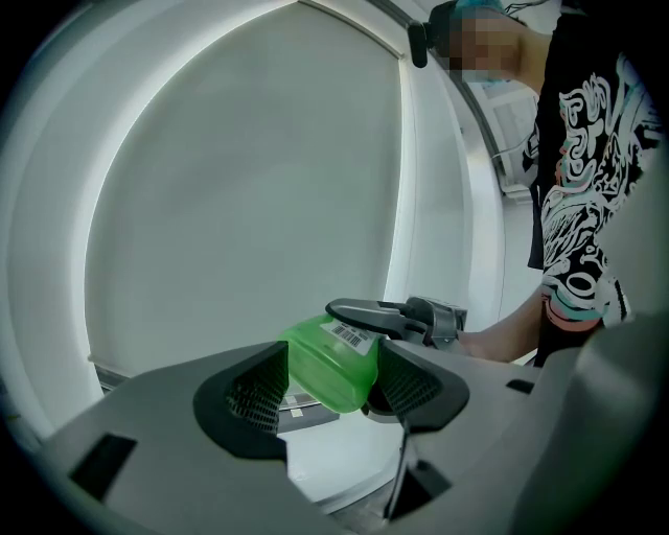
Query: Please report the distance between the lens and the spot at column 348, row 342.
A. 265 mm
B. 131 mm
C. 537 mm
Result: B
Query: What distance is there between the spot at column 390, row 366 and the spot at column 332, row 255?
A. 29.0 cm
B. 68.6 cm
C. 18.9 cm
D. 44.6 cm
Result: D
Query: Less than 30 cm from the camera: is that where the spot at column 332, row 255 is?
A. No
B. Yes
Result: A
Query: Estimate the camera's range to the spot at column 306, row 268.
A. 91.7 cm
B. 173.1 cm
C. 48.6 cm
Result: C
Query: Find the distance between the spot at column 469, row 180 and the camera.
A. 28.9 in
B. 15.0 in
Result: B
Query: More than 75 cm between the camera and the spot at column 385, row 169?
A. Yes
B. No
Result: B
